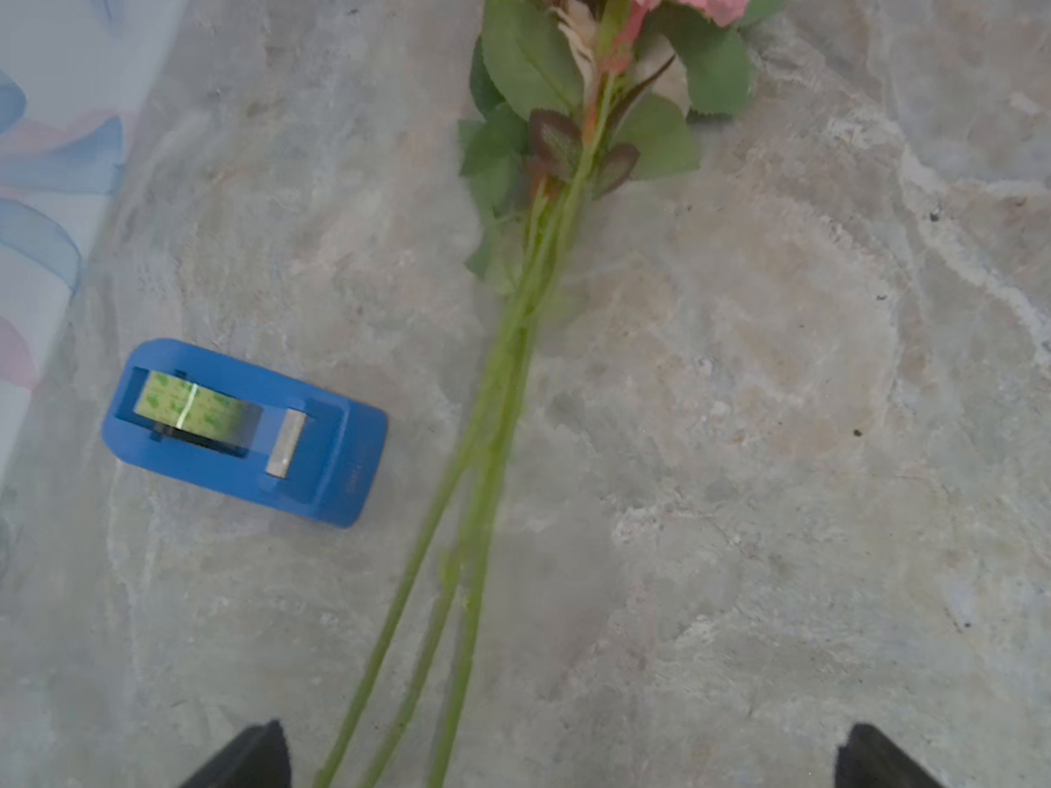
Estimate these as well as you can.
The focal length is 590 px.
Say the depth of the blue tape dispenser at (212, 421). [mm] 245 mm
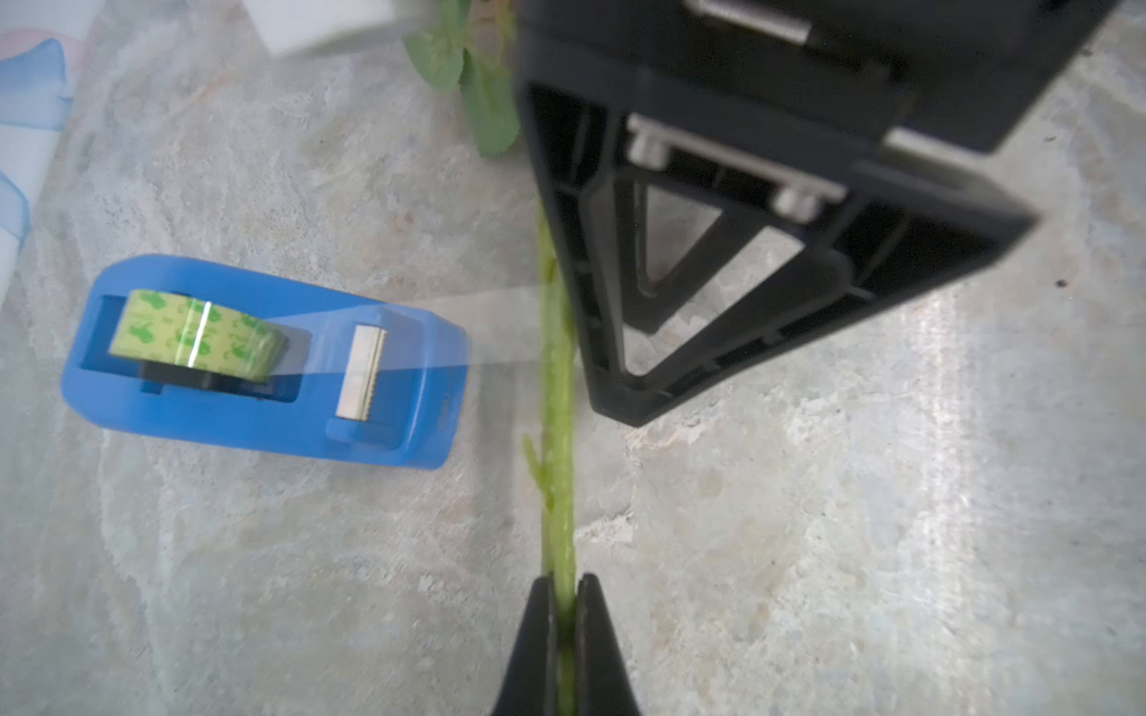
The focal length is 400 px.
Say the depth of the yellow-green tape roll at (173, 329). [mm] 111 mm
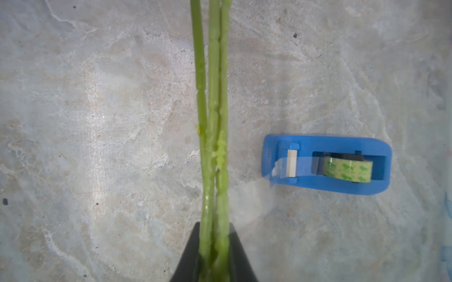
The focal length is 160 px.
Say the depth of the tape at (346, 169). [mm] 146 mm
